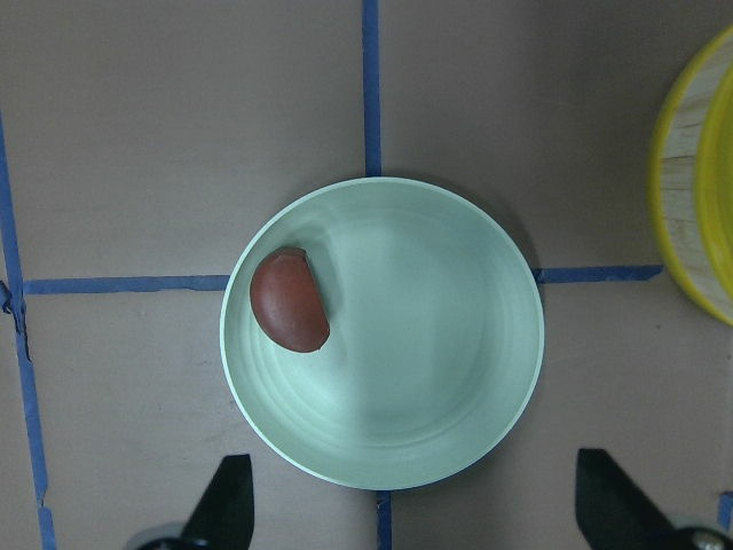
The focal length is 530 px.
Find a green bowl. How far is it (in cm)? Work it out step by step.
Location: (420, 378)
Endpoints: (220, 333), (543, 333)
Apparent size = 543 - 220 = 323 px
True size ≈ 19.9 cm
Distance from the camera = focal length * true size / apparent size = 530 * 19.9 / 323 = 32.7 cm
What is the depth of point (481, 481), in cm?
37.0
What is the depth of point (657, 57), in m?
0.324
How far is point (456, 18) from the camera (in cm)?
32.1
